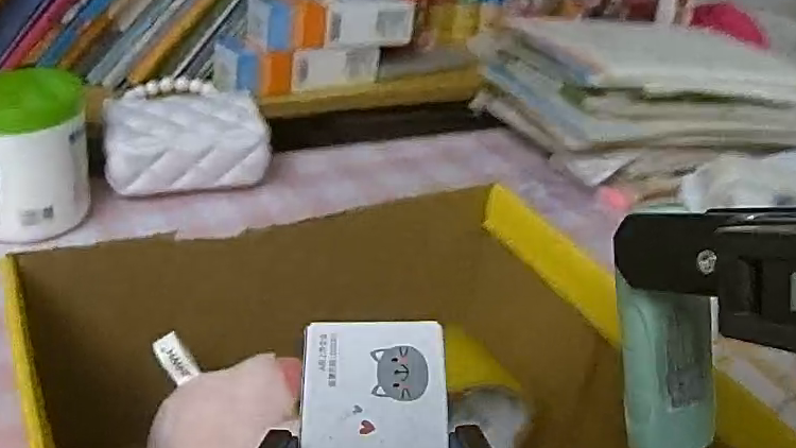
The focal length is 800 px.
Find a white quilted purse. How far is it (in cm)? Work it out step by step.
Position in the image: (174, 134)
Edge pixels: (104, 140), (268, 130)
Span in pixels = sqrt((268 - 104)**2 + (140 - 130)**2) = 164 px
Actual span ~ 12.7 cm
Depth = focal length * actual span / span in pixels = 800 * 12.7 / 164 = 62.0 cm
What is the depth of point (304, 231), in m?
0.36
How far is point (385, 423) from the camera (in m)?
0.15
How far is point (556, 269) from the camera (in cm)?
36.8
